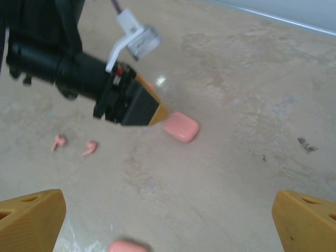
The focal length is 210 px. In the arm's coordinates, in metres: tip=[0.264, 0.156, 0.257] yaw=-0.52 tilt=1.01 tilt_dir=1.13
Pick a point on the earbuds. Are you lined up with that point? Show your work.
Earbuds: pixel (59, 140)
Where the gripper would land if lowered straight down: (189, 233)
Gap right in the picture ~ -0.245 m
Gap up in the picture ~ 0.159 m
Picture right, in the arm's axes = (cos(yaw), sin(yaw)) = (cos(-0.52), sin(-0.52)) = (0.868, -0.497)
Picture up, in the arm's axes = (-sin(yaw), cos(yaw)) = (0.497, 0.868)
Move = gap right * picture right + gap up * picture up = -0.245 * (0.868, -0.497) + 0.159 * (0.497, 0.868) = (-0.134, 0.260) m
Target = tip + move = (0.264, 0.156) + (-0.134, 0.260) = (0.130, 0.416) m
Length of the move = sqrt((-0.134)**2 + 0.260**2) = 0.292 m
Lined up (within 0.02 m)? 0.292 >= 0.02, so no
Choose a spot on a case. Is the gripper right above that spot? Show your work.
Case: pixel (180, 127)
Where the gripper would land if lowered straight down: (189, 233)
Gap right in the picture ~ -0.007 m
Gap up in the picture ~ 0.167 m
Picture right, in the arm's axes = (cos(yaw), sin(yaw)) = (cos(-0.52), sin(-0.52)) = (0.868, -0.497)
Picture up, in the arm's axes = (-sin(yaw), cos(yaw)) = (0.497, 0.868)
Move = gap right * picture right + gap up * picture up = -0.007 * (0.868, -0.497) + 0.167 * (0.497, 0.868) = (0.077, 0.148) m
Target = tip + move = (0.264, 0.156) + (0.077, 0.148) = (0.341, 0.304) m
Length of the move = sqrt(0.077**2 + 0.148**2) = 0.167 m
Lined up (within 0.02 m)? 0.167 >= 0.02, so no
